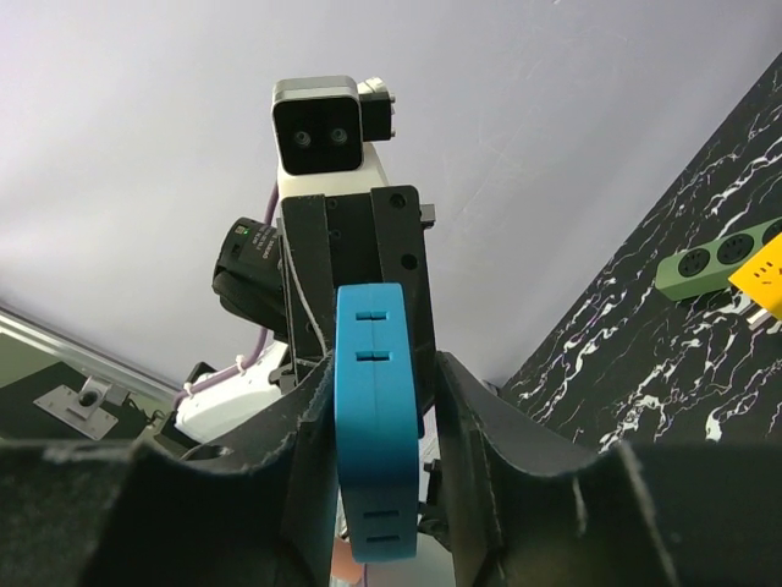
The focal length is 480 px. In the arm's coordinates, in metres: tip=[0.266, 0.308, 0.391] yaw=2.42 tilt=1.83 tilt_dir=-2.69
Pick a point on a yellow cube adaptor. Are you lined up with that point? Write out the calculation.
Yellow cube adaptor: at (759, 278)
Going straight down, the gripper lands: right of the image
Offset right in the image ≈ 0.127 m (as if seen from straight overhead; perspective puts the point's pixel left of the landing spot)
Offset up in the image ≈ 0.257 m
Image right, in the arm's axes = (cos(yaw), sin(yaw)) = (cos(2.42), sin(2.42)) = (-0.751, 0.661)
Image up, in the arm's axes = (-sin(yaw), cos(yaw)) = (-0.661, -0.751)
Move = offset right × image right + offset up × image up = 0.127 × (-0.751, 0.661) + 0.257 × (-0.661, -0.751) = (-0.265, -0.109) m
Goal = tip + move = (0.266, 0.308) + (-0.265, -0.109) = (0.001, 0.199) m
Length of the move = √((-0.265)² + (-0.109)²) = 0.287 m
Lined up (within 0.02 m)? 0.287 ≥ 0.02, so no
